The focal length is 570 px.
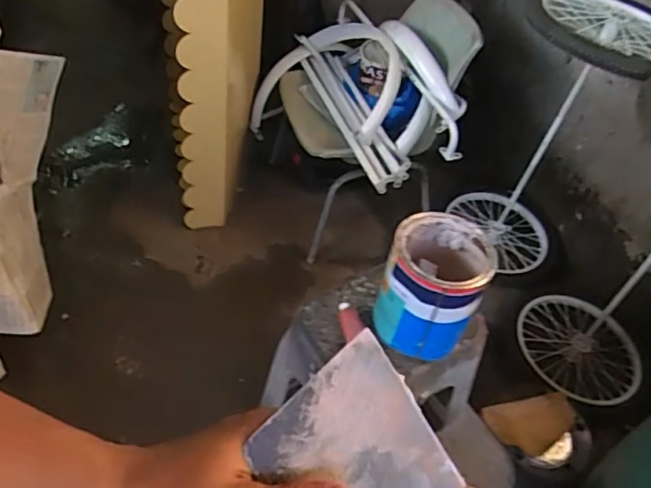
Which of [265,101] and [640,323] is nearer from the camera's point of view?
[640,323]

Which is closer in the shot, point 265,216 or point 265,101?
point 265,101

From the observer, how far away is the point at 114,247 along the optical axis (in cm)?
186.0

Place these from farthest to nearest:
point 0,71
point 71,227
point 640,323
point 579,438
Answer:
point 71,227 → point 640,323 → point 579,438 → point 0,71

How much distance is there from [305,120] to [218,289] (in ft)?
1.95

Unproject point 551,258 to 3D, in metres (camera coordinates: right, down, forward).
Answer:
(0.782, 0.045, 1.996)

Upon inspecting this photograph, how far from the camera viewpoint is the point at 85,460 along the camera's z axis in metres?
0.34

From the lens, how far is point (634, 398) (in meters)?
1.64

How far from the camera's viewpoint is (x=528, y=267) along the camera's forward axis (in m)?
1.99

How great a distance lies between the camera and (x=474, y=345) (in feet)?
3.51

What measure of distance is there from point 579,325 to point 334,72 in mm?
1099

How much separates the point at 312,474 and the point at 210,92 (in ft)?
4.33

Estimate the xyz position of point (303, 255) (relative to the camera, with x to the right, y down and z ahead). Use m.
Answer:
(-0.073, 0.032, 1.873)

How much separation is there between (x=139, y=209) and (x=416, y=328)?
1300 millimetres

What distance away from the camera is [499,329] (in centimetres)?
191.2

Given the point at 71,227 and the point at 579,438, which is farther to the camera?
the point at 71,227

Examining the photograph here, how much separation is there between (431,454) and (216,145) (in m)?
1.38

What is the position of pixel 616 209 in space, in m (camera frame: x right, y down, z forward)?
(0.902, -0.113, 1.779)

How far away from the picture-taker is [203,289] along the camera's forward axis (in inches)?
71.90

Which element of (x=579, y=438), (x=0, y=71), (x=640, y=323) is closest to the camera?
(x=0, y=71)

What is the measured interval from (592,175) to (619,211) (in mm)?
157

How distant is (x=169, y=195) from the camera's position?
198.2 centimetres

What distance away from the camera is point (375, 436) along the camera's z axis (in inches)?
13.68
